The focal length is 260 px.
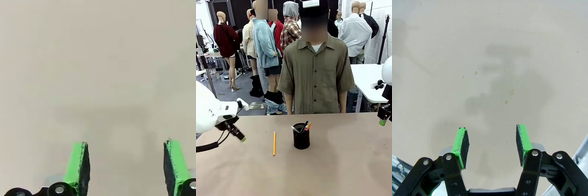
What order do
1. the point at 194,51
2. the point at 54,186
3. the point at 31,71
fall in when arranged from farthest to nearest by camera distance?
the point at 31,71, the point at 194,51, the point at 54,186

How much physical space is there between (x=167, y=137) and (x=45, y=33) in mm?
148

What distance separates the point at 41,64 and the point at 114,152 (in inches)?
4.13

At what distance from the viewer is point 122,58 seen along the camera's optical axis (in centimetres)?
22.5

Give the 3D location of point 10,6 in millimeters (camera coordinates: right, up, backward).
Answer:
(-92, 93, -248)

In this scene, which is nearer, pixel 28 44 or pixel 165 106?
pixel 165 106

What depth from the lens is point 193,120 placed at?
213mm

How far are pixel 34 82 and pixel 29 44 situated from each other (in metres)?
0.04

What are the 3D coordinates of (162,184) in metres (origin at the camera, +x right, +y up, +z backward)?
(0.057, -0.078, -0.218)

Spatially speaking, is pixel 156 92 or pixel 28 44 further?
pixel 28 44

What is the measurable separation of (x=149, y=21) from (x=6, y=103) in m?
0.16

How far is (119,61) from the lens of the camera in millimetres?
226

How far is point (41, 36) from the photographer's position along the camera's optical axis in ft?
0.79

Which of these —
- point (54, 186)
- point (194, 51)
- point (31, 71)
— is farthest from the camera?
point (31, 71)

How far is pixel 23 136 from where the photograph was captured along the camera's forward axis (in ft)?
0.80

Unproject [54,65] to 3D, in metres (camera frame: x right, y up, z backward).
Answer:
(-0.041, 0.030, -0.237)

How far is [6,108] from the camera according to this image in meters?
0.25

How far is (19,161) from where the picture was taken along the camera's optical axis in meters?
0.24

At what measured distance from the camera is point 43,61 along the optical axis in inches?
9.41

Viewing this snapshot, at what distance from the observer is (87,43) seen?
232 millimetres

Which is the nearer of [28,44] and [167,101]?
[167,101]

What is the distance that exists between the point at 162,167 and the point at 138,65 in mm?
92

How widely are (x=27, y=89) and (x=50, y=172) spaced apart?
3.22 inches
